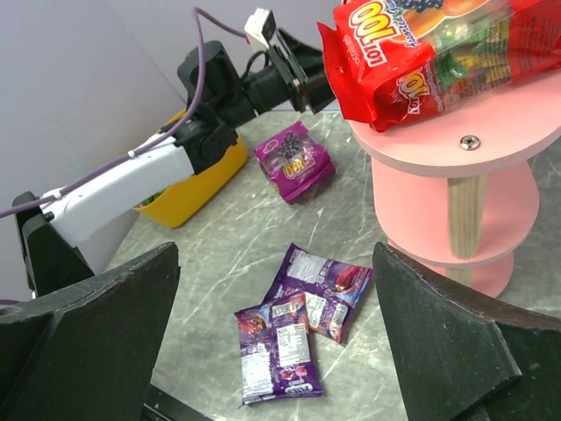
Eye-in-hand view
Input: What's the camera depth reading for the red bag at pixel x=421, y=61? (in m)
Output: 0.237 metres from the camera.
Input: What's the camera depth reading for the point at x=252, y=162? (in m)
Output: 0.867 metres from the camera.
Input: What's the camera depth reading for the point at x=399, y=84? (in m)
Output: 0.251 metres from the camera.
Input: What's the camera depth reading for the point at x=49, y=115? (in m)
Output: 0.739 metres from the camera.
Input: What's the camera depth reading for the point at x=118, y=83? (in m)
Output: 0.864 metres from the camera.
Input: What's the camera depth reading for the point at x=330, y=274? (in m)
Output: 0.597 metres from the camera.
